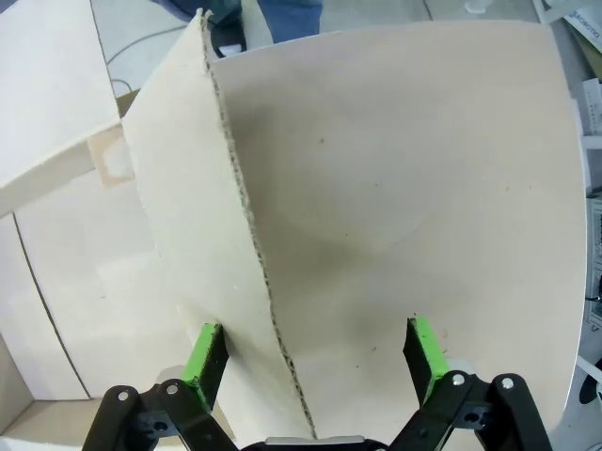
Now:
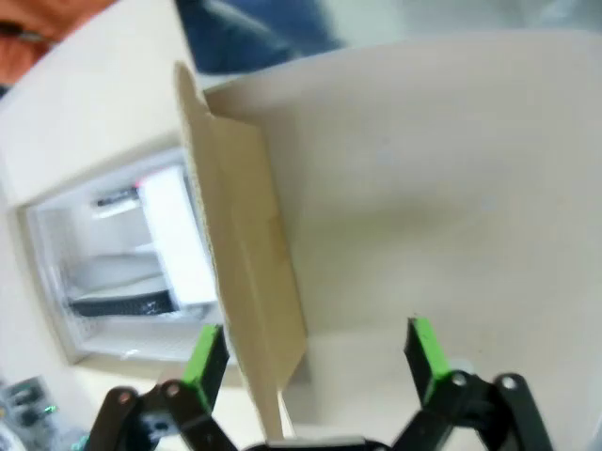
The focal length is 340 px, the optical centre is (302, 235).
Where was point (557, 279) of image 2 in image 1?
[512, 266]
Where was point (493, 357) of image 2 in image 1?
[457, 355]
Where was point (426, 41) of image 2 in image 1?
[362, 30]
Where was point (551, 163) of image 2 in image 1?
[497, 150]
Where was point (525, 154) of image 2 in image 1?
[471, 144]
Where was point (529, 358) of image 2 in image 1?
[492, 349]
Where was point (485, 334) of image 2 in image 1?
[447, 333]
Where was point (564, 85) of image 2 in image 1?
[505, 72]
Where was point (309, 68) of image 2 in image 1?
[231, 62]
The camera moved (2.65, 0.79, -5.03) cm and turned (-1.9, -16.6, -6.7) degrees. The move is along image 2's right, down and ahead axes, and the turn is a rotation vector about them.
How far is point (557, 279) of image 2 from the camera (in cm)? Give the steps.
Same point in image 1: (512, 266)
Lens distortion: too large to triangulate
Depth ~ 28.7 cm
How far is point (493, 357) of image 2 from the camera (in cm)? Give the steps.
Same point in image 1: (457, 355)
Lens distortion: too large to triangulate
Depth ~ 32.5 cm
